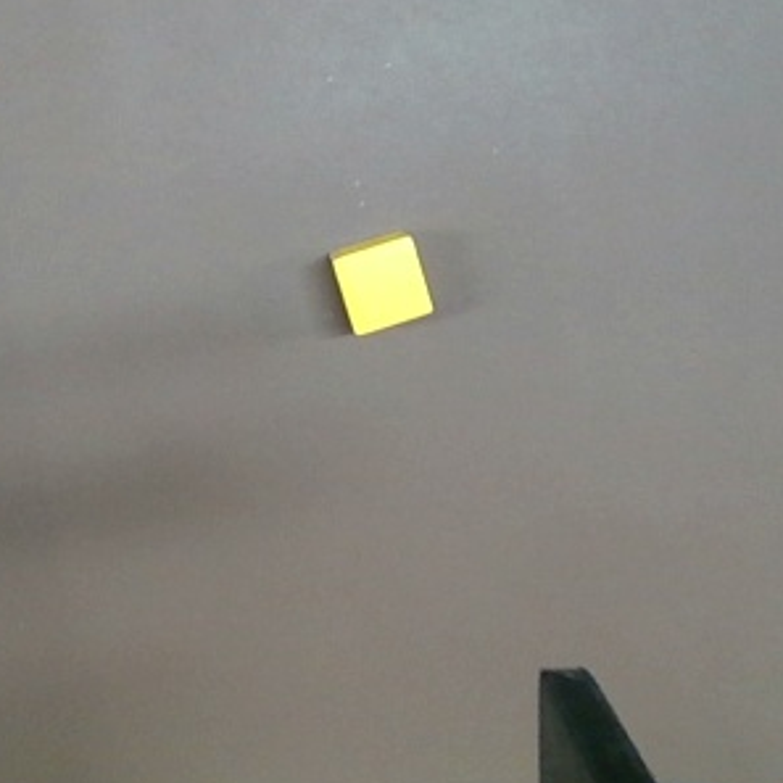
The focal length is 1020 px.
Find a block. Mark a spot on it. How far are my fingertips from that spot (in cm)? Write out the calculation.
Where the fingertips would meet: pixel (239, 689), depth: about 16.4 cm
Block: pixel (380, 272), depth: about 62.0 cm
Forward = object depth - fingertip depth = 62.0 - 16.4 = 45.6 cm
Right of the fingertips: about 5.6 cm
Down from the fingertips: about -8.7 cm
Total distance = sqrt(forward^2 + right^2 + down^2) = sqrt(45.6^2 + 5.6^2 + (-8.7)^2) = 46.8 cm
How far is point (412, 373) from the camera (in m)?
0.67
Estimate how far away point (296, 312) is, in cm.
66.3
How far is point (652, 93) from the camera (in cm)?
64.5
